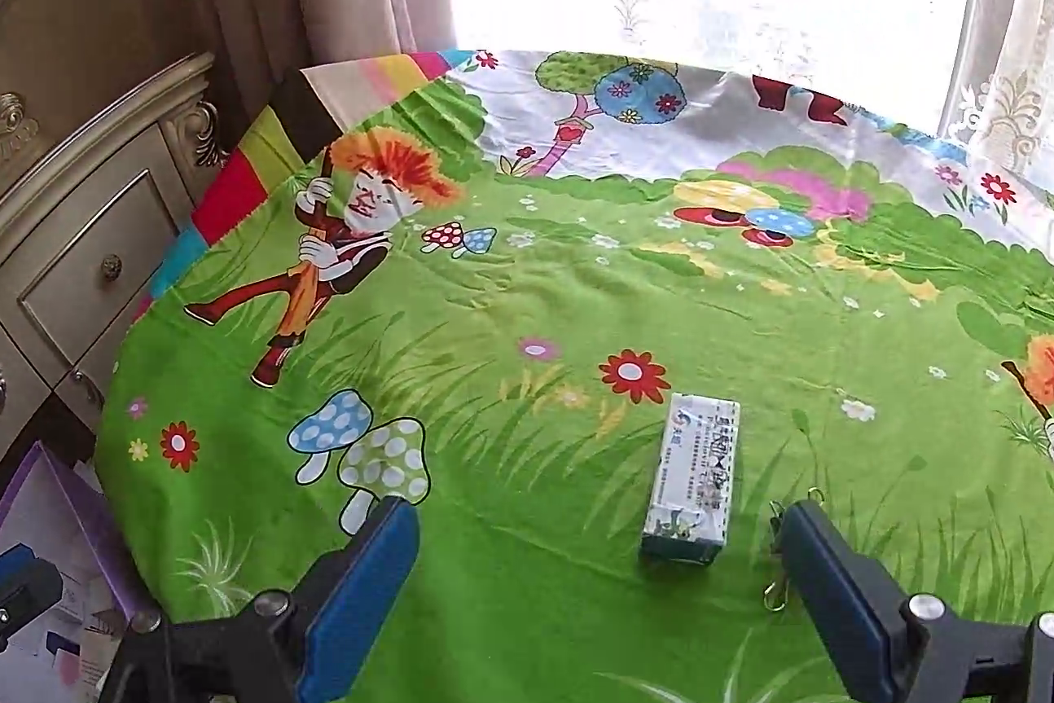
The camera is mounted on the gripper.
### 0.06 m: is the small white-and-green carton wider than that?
no

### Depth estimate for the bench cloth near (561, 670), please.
approx. 0.172 m

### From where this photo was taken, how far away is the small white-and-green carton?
approx. 0.202 m

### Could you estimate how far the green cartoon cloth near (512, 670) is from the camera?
approx. 0.171 m

